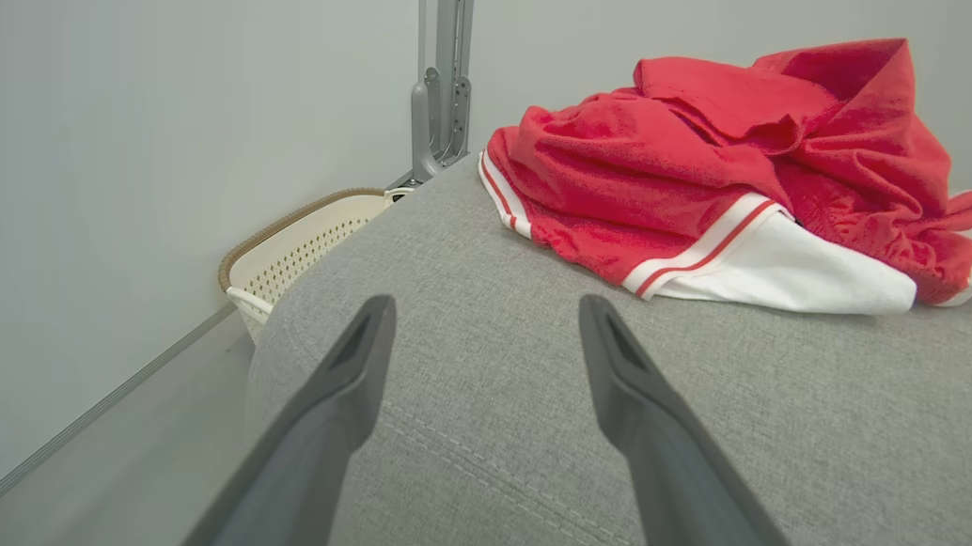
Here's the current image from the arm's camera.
How long do you think the garment seen at column 718, row 167 is in cm?
About 26.1 centimeters, I think.
Compute the depth of the garment seen at column 718, row 167 in camera coordinates. Measure in cm.
Its depth is about 23.4 centimeters.
